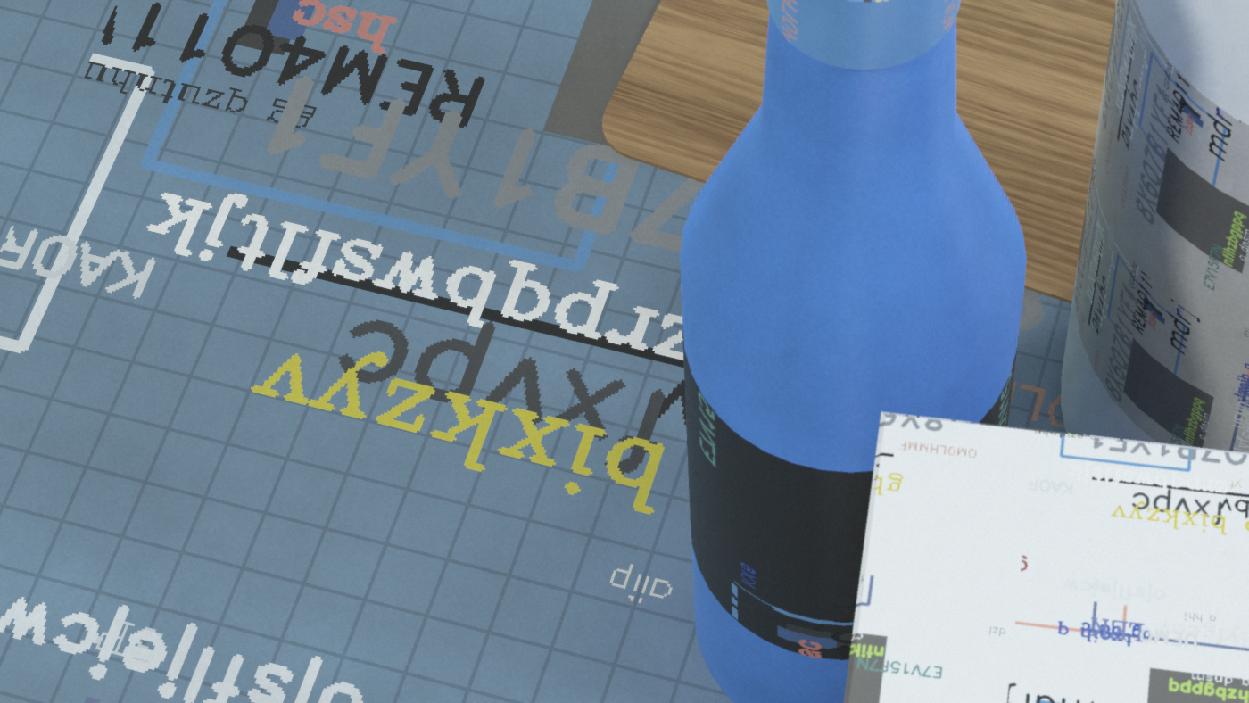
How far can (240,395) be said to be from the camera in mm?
733

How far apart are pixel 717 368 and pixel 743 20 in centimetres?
21.5

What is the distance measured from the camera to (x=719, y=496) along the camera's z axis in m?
0.619

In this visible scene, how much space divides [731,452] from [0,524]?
0.195m

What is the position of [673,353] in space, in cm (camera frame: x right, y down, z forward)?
(1.1, 0.0, 73.4)

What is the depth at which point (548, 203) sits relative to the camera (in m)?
0.756

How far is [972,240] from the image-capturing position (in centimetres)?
55.7

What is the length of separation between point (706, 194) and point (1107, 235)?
103 mm

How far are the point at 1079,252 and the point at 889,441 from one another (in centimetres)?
16.4

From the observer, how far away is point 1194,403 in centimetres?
65.1

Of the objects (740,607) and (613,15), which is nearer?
(740,607)

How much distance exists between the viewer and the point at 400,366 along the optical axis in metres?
0.735

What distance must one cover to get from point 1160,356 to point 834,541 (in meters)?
0.083

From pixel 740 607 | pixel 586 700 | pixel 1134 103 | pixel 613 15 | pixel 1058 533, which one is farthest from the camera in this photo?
pixel 613 15

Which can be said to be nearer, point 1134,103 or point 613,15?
point 1134,103

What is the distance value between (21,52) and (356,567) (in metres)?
0.161

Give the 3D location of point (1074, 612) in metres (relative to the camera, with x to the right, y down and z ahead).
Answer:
(0.069, 0.040, 0.513)

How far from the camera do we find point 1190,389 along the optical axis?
2.125 feet

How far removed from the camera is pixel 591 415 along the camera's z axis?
727 mm

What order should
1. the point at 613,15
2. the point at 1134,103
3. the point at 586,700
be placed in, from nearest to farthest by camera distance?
1. the point at 1134,103
2. the point at 586,700
3. the point at 613,15

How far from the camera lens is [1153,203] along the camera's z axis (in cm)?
61.3

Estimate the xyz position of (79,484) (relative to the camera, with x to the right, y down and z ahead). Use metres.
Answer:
(-0.117, 0.029, 0.723)
